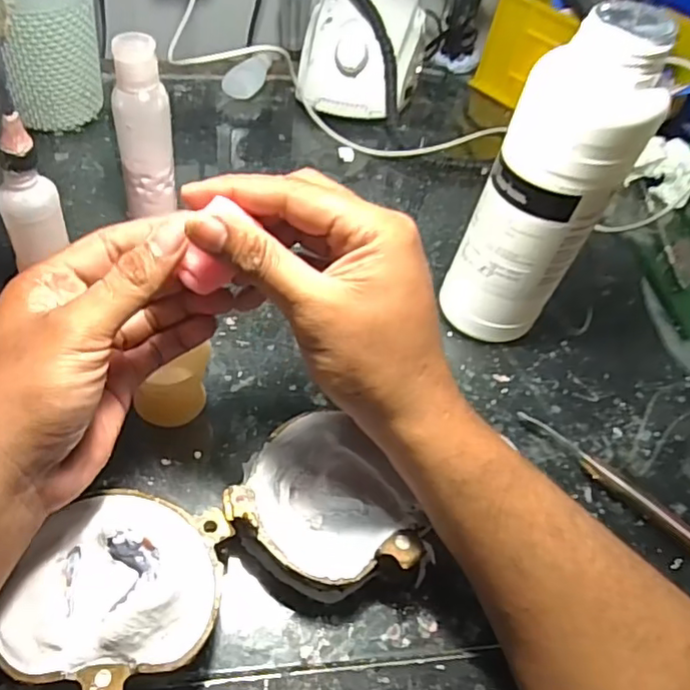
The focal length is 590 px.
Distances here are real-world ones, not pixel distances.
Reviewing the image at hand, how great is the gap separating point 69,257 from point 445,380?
179mm

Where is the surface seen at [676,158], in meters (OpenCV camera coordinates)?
(0.272, -0.149, 0.572)

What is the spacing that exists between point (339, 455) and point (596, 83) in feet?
0.703

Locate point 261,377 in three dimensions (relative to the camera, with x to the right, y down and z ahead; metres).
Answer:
(-0.056, 0.022, 0.386)

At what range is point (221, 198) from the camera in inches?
10.05

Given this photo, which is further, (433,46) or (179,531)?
(433,46)

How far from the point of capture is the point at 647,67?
32.5 cm

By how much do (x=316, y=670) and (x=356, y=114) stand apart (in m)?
0.488

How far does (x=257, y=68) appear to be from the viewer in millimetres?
620

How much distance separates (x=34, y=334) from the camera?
8.77 inches

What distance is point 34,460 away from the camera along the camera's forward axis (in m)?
0.216

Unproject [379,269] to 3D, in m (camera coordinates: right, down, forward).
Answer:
(0.012, -0.029, 0.254)

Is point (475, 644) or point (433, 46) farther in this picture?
point (433, 46)

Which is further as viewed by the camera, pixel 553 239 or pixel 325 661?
pixel 553 239

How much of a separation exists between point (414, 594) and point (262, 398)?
150 millimetres

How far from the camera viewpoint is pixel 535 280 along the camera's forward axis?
0.395 metres

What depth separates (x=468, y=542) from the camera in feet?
0.853

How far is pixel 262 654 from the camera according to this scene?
272mm

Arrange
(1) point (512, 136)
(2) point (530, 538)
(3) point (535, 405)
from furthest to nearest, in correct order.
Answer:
1. (3) point (535, 405)
2. (1) point (512, 136)
3. (2) point (530, 538)

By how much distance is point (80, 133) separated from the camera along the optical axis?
0.532 m

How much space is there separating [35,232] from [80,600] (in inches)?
9.14

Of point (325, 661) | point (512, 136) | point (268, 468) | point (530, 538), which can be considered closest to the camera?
point (530, 538)

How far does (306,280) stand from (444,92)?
0.504 metres
